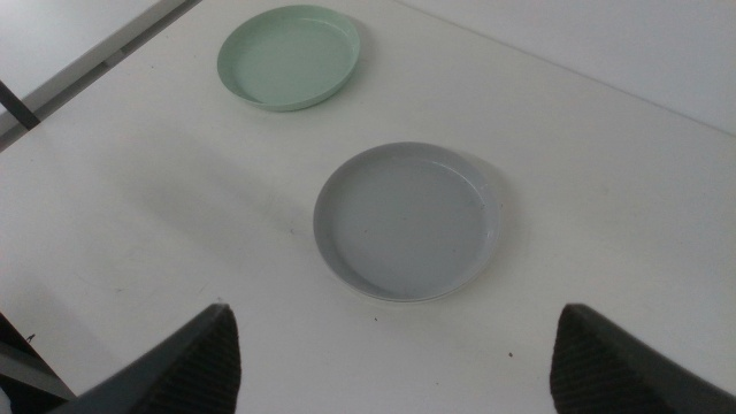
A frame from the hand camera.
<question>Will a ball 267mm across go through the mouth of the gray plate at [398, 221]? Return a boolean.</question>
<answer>False</answer>
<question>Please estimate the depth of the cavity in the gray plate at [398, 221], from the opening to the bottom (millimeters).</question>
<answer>Approximately 14mm</answer>
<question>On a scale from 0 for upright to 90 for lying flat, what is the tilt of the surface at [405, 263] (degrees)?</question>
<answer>Approximately 90 deg</answer>
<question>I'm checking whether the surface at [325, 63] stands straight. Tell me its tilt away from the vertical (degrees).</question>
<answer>Approximately 90 deg</answer>
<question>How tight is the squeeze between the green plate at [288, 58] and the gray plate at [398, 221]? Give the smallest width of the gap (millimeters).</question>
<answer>Approximately 104mm</answer>
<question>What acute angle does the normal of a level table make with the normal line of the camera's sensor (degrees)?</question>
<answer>Approximately 35 deg</answer>
